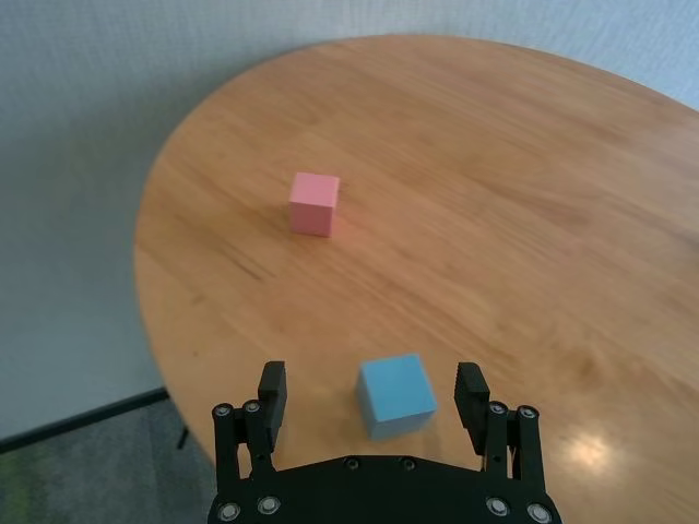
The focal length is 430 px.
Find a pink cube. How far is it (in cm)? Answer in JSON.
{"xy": [314, 191], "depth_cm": 28.9}
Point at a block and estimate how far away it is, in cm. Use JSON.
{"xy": [394, 390], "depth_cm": 20.2}
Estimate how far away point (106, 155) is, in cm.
50.2
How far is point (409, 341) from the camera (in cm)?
25.8
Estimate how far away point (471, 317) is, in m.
0.27
